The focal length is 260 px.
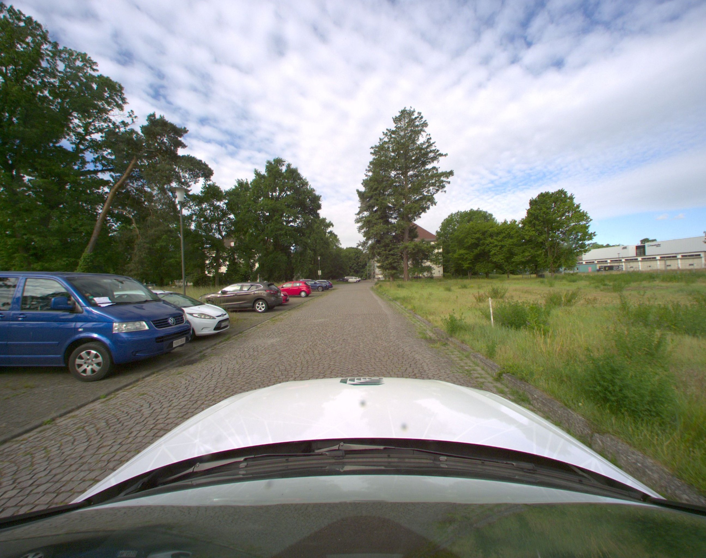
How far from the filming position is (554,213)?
32.0 metres

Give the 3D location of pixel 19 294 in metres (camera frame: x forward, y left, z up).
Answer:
(4.78, 6.12, -0.31)

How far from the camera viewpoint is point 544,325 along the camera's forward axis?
18.6ft

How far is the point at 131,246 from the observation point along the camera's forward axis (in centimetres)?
2915

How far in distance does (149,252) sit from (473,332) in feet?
109

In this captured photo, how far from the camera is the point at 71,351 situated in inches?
184

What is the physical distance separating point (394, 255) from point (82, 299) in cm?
4296

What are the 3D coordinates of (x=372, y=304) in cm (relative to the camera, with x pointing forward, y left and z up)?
(1533, -82, -154)

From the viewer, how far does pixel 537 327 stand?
5.36 m

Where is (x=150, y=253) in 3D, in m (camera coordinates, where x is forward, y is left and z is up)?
(28.56, 22.43, 2.52)

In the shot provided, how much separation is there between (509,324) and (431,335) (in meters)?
1.93

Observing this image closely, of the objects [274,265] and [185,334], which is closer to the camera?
[185,334]

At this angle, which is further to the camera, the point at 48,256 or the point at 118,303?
the point at 48,256

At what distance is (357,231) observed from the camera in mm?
50512

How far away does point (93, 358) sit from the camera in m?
4.60

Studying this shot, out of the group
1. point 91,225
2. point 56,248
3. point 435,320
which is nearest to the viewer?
point 435,320

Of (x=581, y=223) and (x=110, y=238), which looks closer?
(x=110, y=238)

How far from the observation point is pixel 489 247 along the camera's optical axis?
45327 millimetres

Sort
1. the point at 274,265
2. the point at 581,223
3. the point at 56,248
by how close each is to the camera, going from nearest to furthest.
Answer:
the point at 56,248 < the point at 581,223 < the point at 274,265

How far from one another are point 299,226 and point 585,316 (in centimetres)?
5322

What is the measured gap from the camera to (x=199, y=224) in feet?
136

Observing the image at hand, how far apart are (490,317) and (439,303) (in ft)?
19.0

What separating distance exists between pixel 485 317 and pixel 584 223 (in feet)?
110
